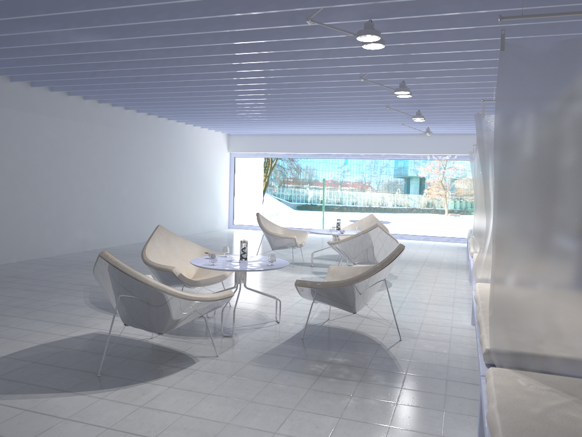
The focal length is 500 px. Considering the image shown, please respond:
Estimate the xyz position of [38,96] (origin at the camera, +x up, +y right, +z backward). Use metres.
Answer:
(1.75, -3.63, -7.25)

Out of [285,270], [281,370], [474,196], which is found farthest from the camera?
[285,270]

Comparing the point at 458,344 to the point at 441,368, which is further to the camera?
the point at 458,344

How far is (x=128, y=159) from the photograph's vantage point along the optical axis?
9249mm

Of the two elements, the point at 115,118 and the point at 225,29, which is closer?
the point at 225,29

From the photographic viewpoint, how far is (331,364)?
3356 mm

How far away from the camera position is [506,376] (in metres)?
2.13

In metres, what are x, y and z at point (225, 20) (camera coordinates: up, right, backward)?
(1.65, -0.54, -4.21)

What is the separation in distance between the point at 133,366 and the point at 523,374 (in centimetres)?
227

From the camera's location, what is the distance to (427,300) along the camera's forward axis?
5390mm

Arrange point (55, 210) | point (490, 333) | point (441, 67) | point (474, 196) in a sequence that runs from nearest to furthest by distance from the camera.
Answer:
1. point (490, 333)
2. point (441, 67)
3. point (474, 196)
4. point (55, 210)

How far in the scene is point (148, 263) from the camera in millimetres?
4366

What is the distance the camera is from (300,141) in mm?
12478

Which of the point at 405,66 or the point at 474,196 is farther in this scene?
the point at 474,196

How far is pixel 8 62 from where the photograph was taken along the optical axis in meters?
5.88

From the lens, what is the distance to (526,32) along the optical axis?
4.12 meters

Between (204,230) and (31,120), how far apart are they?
5.49 m

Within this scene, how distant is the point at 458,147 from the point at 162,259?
27.7 feet

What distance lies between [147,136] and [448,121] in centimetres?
571

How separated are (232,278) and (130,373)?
127 inches

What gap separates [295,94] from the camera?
7.33m

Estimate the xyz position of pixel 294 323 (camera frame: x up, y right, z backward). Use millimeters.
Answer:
(-901, 27, -4329)

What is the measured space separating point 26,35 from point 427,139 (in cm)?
871
